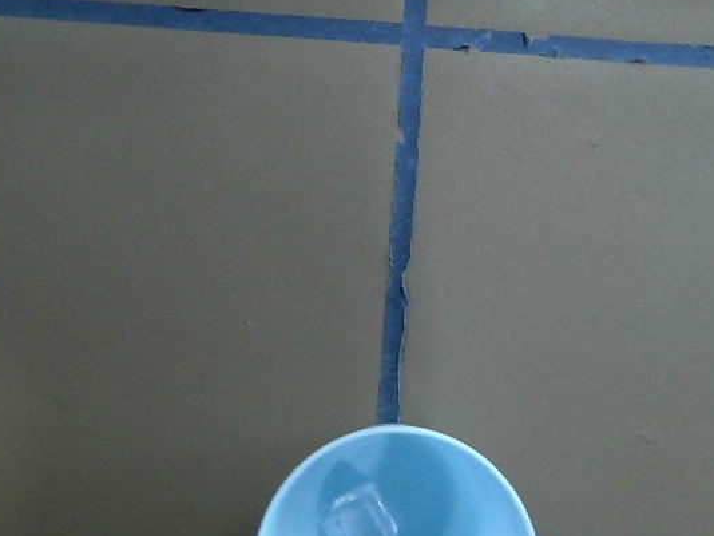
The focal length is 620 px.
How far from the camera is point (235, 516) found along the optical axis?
24.6cm

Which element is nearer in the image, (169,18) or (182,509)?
(182,509)

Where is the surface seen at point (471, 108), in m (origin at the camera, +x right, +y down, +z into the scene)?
(0.048, -0.067, 0.263)

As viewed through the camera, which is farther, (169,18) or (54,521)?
(169,18)

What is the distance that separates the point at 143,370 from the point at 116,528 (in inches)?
2.48

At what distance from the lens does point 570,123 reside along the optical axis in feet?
0.861

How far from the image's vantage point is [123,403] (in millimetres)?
250

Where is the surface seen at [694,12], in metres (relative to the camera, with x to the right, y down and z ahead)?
(0.147, -0.111, 0.268)

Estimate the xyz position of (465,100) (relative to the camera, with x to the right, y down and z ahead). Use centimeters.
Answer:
(4.6, -7.1, 26.3)

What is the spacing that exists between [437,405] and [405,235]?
0.071 metres

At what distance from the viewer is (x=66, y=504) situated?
0.246 metres

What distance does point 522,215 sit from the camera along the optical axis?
0.258 meters

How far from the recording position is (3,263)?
255mm

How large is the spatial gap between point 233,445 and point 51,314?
0.091m

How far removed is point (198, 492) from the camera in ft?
0.809

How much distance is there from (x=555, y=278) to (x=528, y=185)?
0.041m

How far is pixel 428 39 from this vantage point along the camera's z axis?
0.266 metres

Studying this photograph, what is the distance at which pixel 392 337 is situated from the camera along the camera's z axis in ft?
0.831

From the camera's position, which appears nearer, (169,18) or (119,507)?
(119,507)

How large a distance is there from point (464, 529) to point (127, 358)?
0.149 meters

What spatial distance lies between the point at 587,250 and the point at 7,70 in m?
0.254
